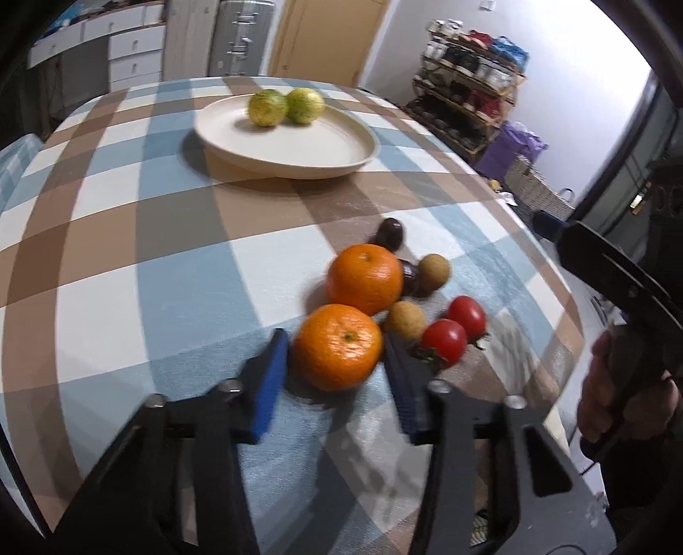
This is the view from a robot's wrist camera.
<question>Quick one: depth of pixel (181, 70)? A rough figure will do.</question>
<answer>Looks like 103 cm.</answer>
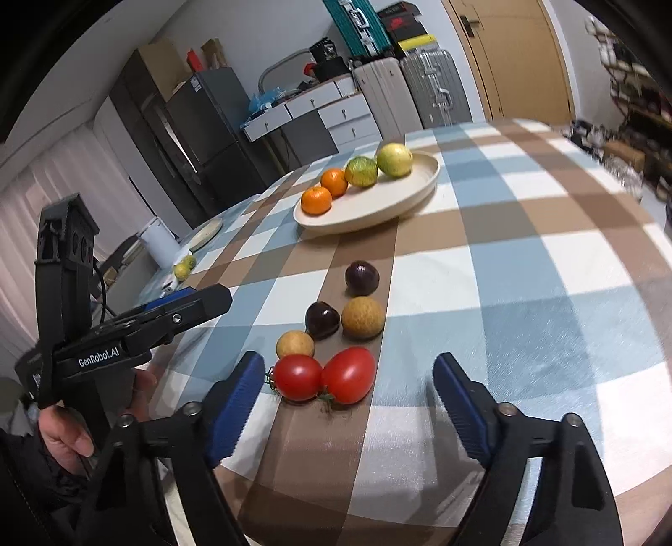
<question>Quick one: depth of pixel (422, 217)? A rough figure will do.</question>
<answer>Looks like 25 cm.</answer>
